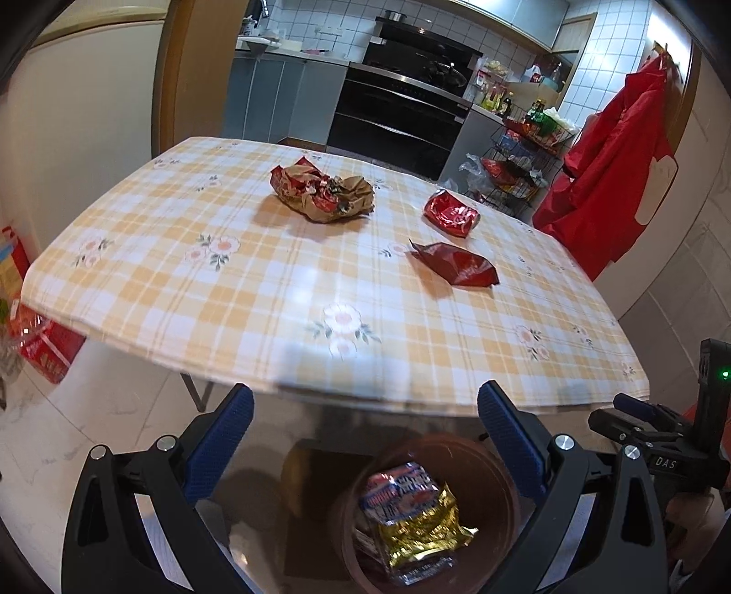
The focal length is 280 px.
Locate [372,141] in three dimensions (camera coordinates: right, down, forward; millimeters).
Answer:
(65, -1222, 1879)

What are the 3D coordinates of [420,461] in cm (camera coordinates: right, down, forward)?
(8.6, 24.0, 37.4)

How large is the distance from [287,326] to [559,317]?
47.1cm

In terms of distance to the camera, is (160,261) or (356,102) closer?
(160,261)

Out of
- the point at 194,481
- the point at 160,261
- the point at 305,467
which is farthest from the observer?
the point at 305,467

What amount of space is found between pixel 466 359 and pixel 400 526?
26.7 centimetres

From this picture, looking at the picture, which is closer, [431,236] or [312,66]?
[431,236]

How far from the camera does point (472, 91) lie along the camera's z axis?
5.715ft

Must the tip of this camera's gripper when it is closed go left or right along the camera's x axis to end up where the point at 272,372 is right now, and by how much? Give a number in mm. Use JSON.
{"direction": "left", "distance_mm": 78}

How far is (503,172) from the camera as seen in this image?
1.35 metres

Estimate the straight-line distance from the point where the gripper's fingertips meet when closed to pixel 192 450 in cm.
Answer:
8.4

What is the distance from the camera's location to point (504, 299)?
0.41m

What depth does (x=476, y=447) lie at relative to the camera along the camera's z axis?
0.34 meters

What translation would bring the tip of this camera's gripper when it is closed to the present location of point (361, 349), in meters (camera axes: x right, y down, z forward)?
(-0.002, 0.010, 0.138)

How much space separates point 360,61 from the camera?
1718 millimetres

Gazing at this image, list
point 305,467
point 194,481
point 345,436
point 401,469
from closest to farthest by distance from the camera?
point 194,481 < point 401,469 < point 305,467 < point 345,436

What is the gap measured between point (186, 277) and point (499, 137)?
5.974 feet

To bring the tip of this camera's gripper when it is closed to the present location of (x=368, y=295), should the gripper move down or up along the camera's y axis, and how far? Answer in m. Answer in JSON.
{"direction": "up", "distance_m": 0.043}

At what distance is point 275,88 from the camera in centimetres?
127.3

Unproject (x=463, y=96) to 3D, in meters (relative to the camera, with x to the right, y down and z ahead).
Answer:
(0.844, -1.742, 1.776)

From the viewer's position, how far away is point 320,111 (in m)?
1.72

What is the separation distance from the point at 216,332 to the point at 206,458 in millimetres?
189

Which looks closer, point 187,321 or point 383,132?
point 187,321

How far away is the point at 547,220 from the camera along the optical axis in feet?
2.98

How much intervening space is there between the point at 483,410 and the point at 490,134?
7.068 feet

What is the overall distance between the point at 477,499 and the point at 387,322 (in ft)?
1.13

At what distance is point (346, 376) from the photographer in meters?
0.24
